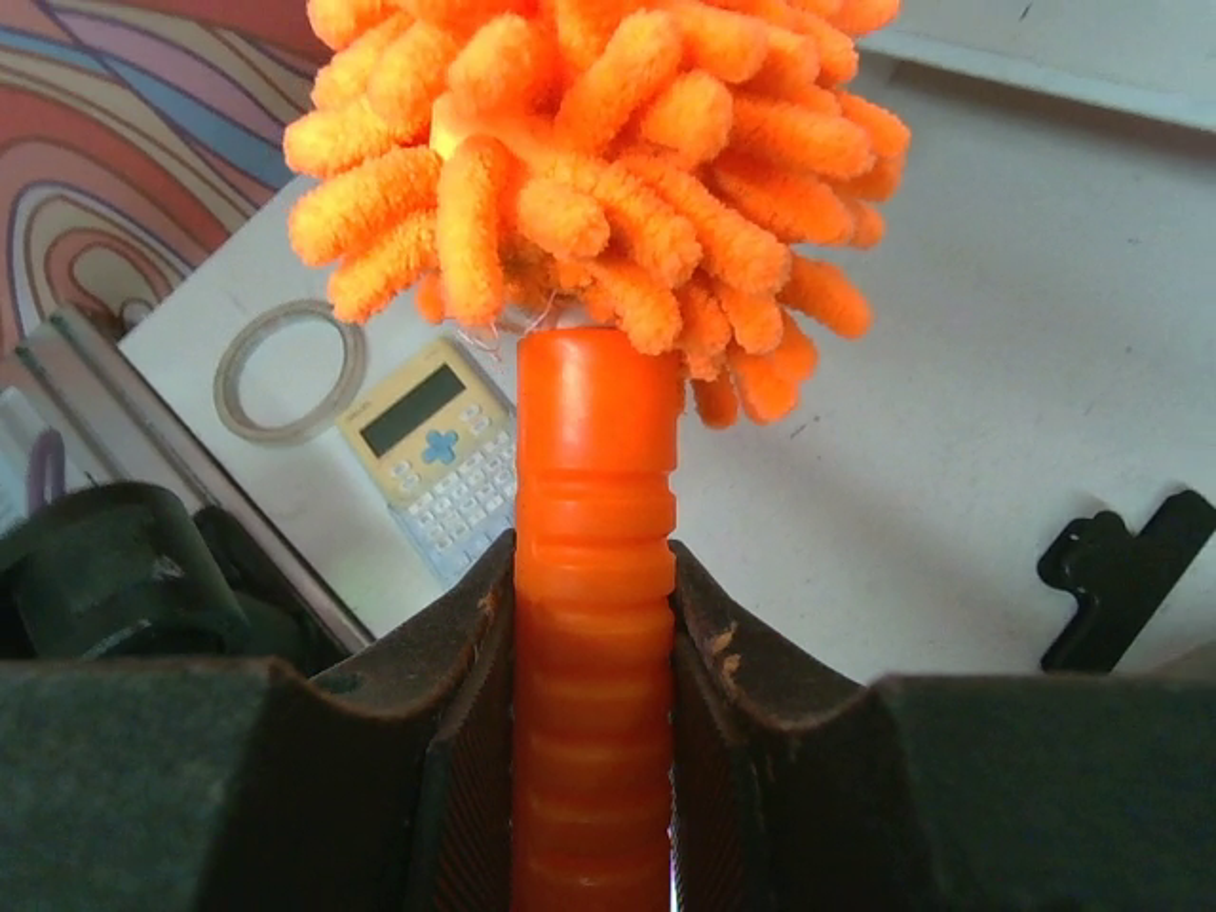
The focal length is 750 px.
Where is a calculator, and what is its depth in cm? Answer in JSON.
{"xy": [432, 428], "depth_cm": 39.4}
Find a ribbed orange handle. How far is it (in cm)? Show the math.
Position in the image: (601, 403)
Edges: (518, 619), (674, 622)
Apparent span = sqrt((674 - 518)**2 + (622 - 619)**2) = 156 px
Real span ~ 2.2 cm
Distance from the camera = focal length * real span / apparent span = 750 * 2.2 / 156 = 10.6 cm
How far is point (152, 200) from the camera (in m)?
0.511
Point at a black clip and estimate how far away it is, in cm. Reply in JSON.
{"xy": [1121, 574], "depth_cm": 30.8}
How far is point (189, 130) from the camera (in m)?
0.503
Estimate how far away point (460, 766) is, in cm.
6.7
